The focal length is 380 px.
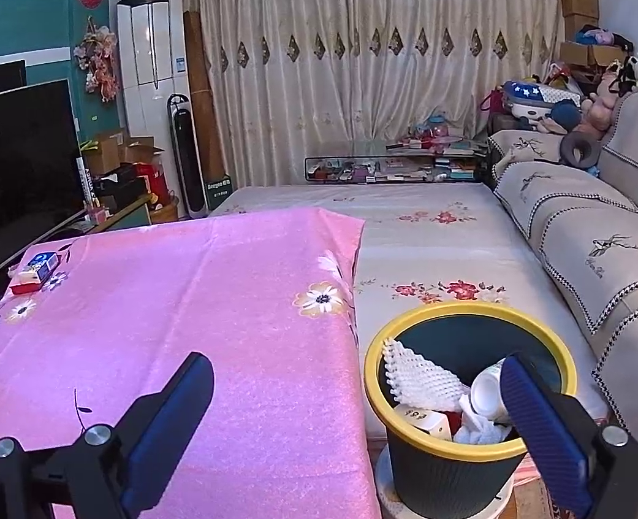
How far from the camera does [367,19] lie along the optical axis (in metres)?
2.403

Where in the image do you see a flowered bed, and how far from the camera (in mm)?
(421, 229), 1814 mm

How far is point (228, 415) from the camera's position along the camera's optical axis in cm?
29.1

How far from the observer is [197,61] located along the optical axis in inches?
102.94

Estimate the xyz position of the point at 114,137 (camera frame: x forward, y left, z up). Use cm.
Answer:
(205.9, 131.4, 75.8)

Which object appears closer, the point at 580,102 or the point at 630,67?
the point at 630,67

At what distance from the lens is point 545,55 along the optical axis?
2.164 m

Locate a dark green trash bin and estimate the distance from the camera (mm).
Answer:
(451, 474), 324 mm

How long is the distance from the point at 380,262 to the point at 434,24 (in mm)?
1973

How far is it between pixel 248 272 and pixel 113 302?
0.650 ft

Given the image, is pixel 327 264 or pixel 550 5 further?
pixel 550 5

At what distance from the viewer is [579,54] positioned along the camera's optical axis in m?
1.732

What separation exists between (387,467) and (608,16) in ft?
9.764

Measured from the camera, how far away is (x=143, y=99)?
238.5 centimetres

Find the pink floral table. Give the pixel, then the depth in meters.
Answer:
(176, 333), 0.396 meters

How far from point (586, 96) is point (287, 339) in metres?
2.630

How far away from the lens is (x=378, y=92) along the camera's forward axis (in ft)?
8.847

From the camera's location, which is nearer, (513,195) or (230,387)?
(230,387)

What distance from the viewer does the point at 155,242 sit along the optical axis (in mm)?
592

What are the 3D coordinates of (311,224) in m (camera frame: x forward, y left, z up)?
(0.583, 0.013, 0.053)
